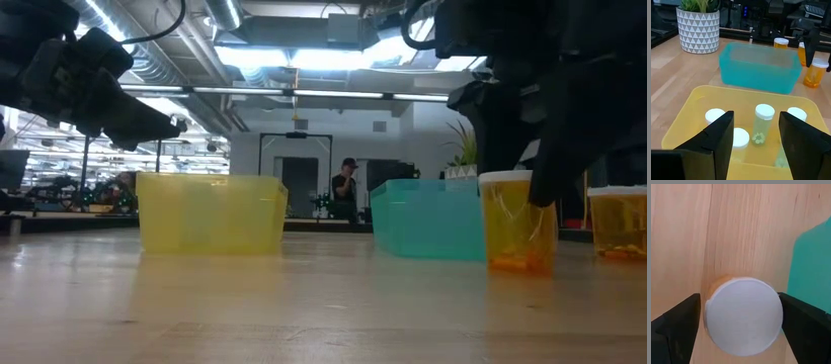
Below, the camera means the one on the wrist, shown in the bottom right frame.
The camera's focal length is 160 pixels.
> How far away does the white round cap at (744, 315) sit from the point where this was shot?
Around 88 mm.
